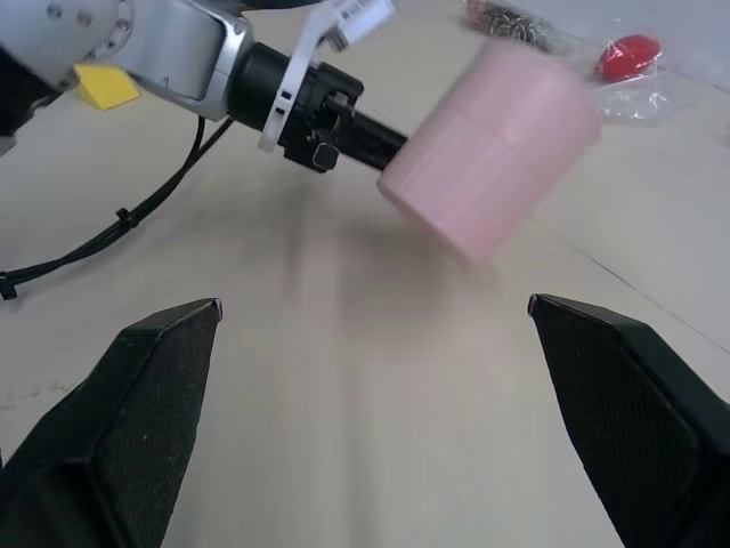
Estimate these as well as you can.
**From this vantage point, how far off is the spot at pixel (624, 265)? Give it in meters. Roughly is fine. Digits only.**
0.33

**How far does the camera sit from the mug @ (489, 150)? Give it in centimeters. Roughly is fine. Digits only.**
21

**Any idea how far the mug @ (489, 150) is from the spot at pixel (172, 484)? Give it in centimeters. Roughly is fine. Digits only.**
19

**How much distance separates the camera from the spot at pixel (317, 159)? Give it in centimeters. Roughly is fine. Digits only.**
26

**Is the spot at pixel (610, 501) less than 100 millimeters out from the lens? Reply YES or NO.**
YES

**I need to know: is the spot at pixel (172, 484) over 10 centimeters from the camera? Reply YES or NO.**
NO

